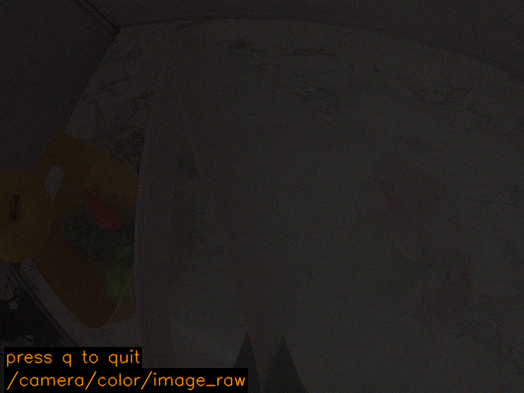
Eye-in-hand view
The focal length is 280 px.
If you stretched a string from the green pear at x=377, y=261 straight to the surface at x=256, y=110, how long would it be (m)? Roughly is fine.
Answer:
That's roughly 0.26 metres.
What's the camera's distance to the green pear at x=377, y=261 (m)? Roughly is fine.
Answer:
Around 0.27 metres.
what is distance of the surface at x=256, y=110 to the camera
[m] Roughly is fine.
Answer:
The camera is 0.39 metres from the surface at x=256, y=110.
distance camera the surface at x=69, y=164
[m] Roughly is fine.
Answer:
0.44 metres.
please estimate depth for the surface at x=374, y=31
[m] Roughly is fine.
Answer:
It's roughly 0.37 metres from the lens.
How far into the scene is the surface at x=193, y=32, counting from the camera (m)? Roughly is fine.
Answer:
The surface at x=193, y=32 sits about 0.50 metres away.
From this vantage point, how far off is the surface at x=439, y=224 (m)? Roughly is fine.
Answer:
About 0.27 metres from the camera.
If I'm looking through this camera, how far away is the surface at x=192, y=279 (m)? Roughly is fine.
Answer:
Depth: 0.38 metres.
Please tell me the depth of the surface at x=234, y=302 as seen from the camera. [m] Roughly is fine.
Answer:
Estimated at 0.35 metres.
